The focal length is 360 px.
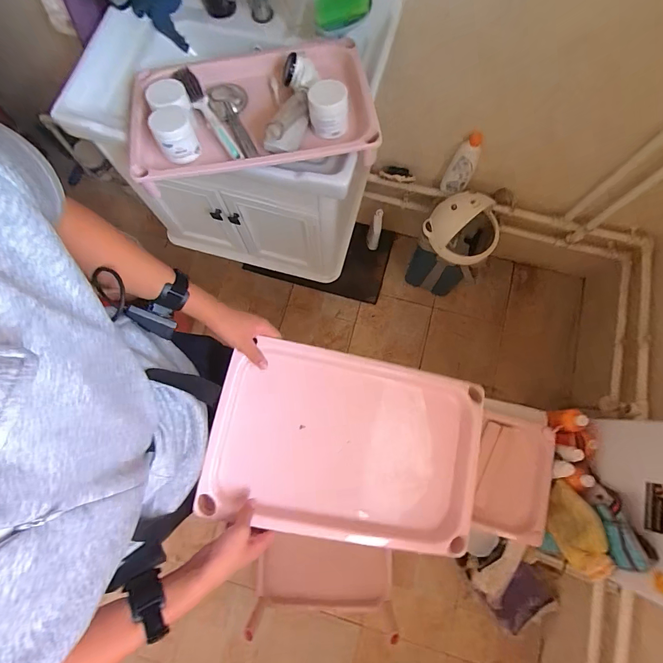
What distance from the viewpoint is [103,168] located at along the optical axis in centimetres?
149.3

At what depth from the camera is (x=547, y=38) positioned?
79.4 cm

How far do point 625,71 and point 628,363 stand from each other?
0.792 m

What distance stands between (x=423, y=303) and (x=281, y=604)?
121.5cm

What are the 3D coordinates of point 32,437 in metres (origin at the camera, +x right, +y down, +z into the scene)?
(-0.173, 0.062, 0.209)

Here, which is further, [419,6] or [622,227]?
[622,227]

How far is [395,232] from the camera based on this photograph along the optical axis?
1.510m

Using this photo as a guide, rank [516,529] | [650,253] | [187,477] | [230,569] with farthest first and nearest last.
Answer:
[650,253] → [516,529] → [187,477] → [230,569]

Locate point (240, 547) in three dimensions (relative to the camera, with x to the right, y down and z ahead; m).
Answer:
(-0.122, 0.290, 0.482)

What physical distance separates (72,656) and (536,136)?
54.03 inches

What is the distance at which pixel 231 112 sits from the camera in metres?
0.697

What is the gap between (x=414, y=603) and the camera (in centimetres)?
124.5

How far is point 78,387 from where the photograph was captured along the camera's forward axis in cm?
24.3

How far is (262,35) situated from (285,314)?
961mm

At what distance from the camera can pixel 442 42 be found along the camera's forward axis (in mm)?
809

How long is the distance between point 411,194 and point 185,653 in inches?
69.44

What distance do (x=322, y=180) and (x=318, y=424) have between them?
0.450 m

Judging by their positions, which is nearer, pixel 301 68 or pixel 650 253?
pixel 301 68

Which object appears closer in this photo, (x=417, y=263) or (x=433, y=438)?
(x=433, y=438)

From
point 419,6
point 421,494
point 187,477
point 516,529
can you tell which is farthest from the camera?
point 516,529

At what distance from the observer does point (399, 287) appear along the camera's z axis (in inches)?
60.08

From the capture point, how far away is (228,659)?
1235 mm

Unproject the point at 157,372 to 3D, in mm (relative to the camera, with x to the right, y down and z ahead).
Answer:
(-224, 52, 463)
